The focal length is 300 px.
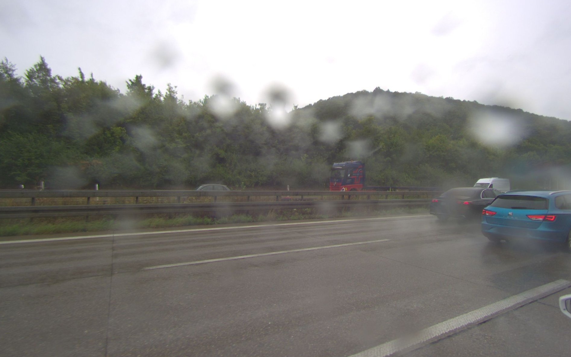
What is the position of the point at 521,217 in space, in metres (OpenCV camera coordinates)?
(4.65, 0.74, 5.82)

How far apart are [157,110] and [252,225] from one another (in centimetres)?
3301

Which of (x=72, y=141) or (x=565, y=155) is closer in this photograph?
(x=72, y=141)

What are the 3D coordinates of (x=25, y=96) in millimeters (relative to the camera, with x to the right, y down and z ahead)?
(-25555, -7794, 29322)

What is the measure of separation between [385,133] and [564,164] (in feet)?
81.8

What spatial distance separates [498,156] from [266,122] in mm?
62629

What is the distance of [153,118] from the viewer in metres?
36.2

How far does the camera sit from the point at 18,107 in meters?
29.8

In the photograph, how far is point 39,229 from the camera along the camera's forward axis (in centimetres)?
798

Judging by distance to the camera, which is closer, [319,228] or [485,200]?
[485,200]

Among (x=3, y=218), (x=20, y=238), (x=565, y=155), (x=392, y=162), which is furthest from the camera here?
(x=392, y=162)

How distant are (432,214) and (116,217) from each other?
425 inches

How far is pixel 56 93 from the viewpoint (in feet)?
104

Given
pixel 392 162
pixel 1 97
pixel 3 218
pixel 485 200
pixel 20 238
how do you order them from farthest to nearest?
pixel 392 162 > pixel 1 97 > pixel 3 218 > pixel 20 238 > pixel 485 200

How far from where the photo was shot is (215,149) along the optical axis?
38.7m

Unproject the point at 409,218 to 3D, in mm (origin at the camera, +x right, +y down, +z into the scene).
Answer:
(4759, 1484, 11371)

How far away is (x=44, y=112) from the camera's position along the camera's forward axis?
31.0 m

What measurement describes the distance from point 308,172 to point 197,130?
16439mm

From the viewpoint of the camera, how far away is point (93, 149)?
103 feet

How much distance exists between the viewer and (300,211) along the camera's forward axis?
1261cm

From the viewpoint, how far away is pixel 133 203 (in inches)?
374

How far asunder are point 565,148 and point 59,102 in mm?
55625
